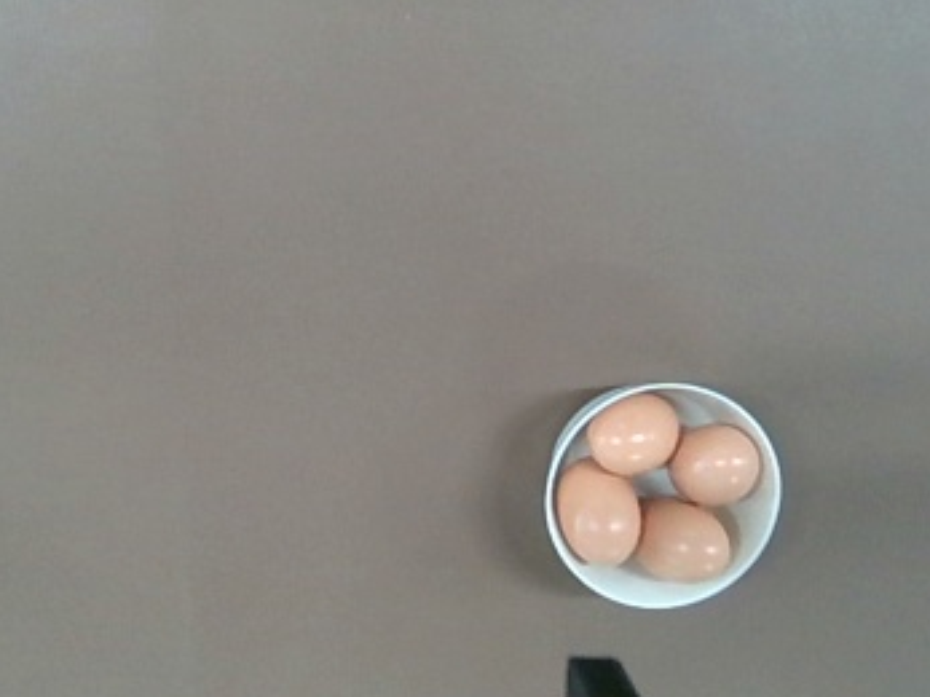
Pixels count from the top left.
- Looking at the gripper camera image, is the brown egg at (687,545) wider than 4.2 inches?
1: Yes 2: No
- 2
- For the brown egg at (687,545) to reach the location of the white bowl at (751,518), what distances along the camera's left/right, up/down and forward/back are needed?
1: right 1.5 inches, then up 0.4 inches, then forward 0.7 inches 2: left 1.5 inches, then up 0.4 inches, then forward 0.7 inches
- 1
